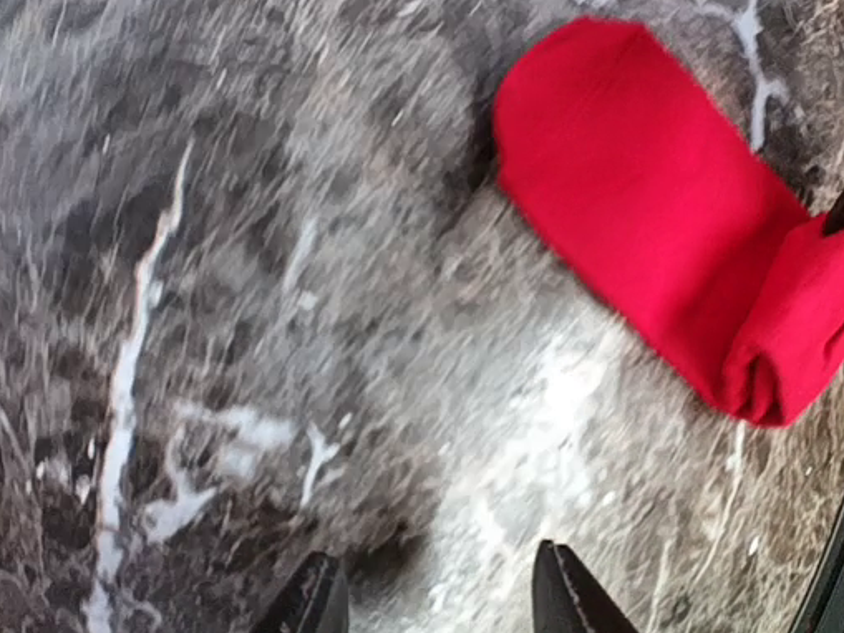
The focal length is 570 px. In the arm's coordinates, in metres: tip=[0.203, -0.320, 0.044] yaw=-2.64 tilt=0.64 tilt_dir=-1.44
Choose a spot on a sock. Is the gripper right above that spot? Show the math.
Sock: at (624, 163)
Going straight down, the gripper lands at: (397, 519)
Gap right in the image: about 0.062 m
Gap up in the image: about 0.089 m
Image right, in the arm's axes = (cos(yaw), sin(yaw)) = (cos(-2.64), sin(-2.64)) = (-0.877, -0.481)
Image up, in the arm's axes = (-sin(yaw), cos(yaw)) = (0.481, -0.877)
Move = gap right * image right + gap up * image up = 0.062 * (-0.877, -0.481) + 0.089 * (0.481, -0.877) = (-0.012, -0.108) m
New position = tip + move = (0.203, -0.320) + (-0.012, -0.108) = (0.191, -0.428) m
Distance to move = sqrt((-0.012)^2 + (-0.108)^2) = 0.109 m
Lined up (within 0.02 m)? 0.109 >= 0.02, so no
